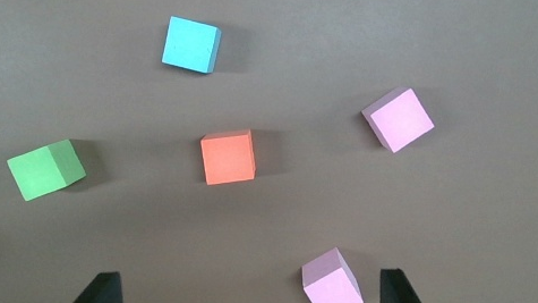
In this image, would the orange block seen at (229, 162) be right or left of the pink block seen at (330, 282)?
left
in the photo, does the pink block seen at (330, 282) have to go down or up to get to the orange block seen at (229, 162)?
up
